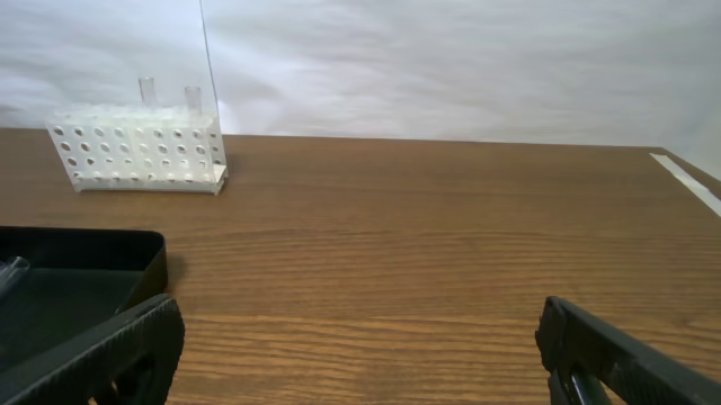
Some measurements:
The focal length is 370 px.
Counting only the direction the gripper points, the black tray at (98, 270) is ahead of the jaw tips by 6.3 in.
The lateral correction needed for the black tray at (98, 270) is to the left.
